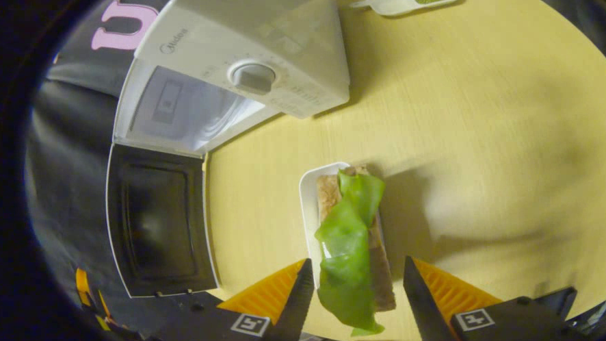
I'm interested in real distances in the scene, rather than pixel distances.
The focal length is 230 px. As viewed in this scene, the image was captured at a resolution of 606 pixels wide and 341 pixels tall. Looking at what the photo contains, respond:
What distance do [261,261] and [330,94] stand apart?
1.019ft

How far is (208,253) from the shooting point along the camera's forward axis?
1.491 feet

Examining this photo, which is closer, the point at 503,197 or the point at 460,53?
the point at 503,197

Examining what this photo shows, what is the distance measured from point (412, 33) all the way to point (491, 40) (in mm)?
109

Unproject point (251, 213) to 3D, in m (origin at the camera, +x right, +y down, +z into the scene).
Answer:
(-0.094, 0.085, 0.374)

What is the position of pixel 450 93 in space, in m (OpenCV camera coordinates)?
(0.151, -0.097, 0.181)

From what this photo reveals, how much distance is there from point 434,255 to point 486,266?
0.190 feet

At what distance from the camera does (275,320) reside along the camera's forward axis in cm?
7.5

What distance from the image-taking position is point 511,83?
0.428 ft

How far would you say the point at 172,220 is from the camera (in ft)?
1.36

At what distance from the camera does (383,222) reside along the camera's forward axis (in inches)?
8.45

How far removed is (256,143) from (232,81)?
205 millimetres

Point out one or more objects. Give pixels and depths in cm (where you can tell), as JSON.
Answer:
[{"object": "microwave", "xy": [243, 53], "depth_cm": 15.7}, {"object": "table", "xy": [496, 128], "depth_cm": 14.5}, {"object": "floppy green lettuce leaf", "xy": [349, 244], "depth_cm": 11.6}, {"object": "slim white tray", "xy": [310, 210]}]

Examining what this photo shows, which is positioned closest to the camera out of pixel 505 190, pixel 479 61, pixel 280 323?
pixel 280 323

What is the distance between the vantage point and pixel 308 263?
0.466 feet

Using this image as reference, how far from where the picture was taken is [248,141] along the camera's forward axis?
41.2cm

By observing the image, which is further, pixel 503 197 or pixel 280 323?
pixel 503 197

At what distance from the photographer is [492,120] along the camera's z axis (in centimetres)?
14.8
